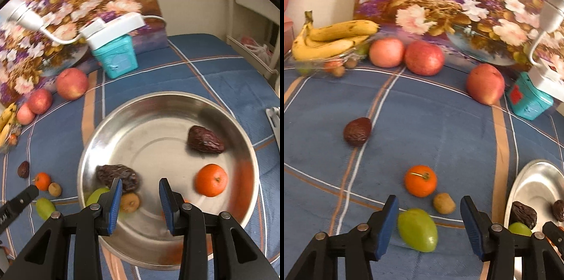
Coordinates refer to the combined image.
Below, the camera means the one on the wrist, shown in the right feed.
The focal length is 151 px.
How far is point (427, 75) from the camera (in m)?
0.255
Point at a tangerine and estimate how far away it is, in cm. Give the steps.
Position in the image: (420, 180)
Edges: (403, 181), (437, 181)
Size in the image = 437 − 403 = 34 px
Real size ≈ 3.6 cm
Distance = focal length × real size / size in the image = 151 × 3.6 / 34 = 16.0 cm
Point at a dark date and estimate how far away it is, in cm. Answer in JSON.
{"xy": [357, 131], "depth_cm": 16.3}
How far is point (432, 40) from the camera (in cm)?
24.3
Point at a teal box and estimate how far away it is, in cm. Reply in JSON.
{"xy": [527, 101], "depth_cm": 23.7}
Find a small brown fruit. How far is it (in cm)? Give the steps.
Position in the image: (444, 203)
Edges: (435, 210), (451, 198)
Size in the image = √((451 − 435)² + (210 − 198)²) = 20 px
Real size ≈ 2.2 cm
Distance = focal length × real size / size in the image = 151 × 2.2 / 20 = 16.6 cm
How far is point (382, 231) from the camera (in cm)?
7.5
